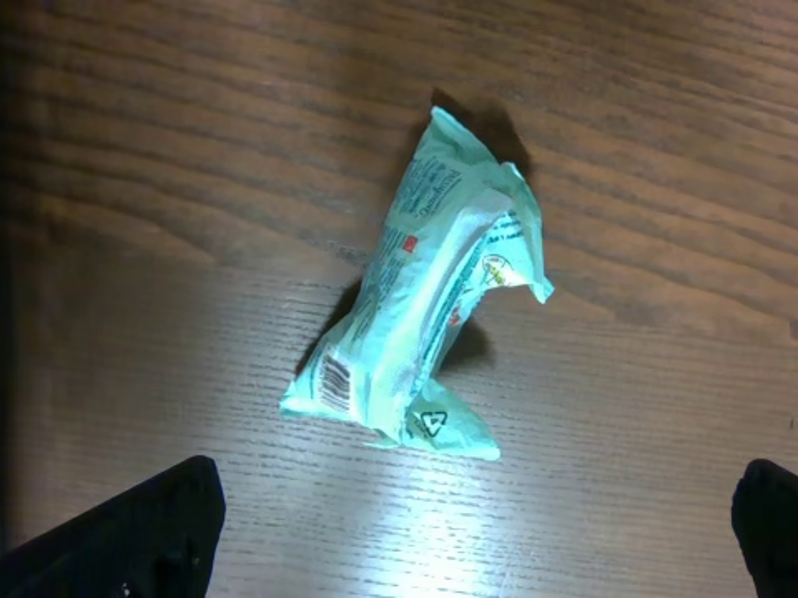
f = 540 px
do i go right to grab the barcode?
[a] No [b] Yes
a
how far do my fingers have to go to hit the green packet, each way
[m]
Left: 0.004 m; up: 0.017 m; forward: 0.088 m
